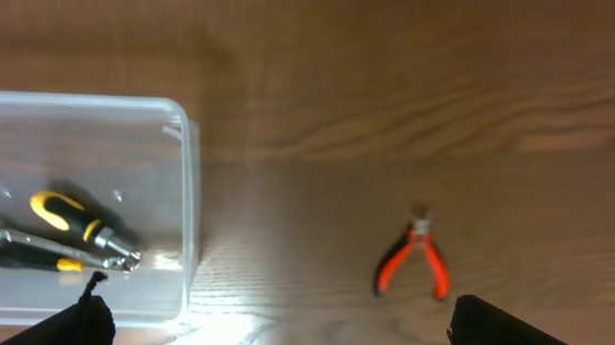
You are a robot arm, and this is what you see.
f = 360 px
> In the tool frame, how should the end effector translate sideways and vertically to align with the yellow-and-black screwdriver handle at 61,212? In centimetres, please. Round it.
In the end effector's frame, pointing the fingers straight at the yellow-and-black screwdriver handle at 61,212 calls for a shift of 22 centimetres left and 9 centimetres down.
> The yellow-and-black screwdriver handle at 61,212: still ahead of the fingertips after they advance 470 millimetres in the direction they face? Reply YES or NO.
NO
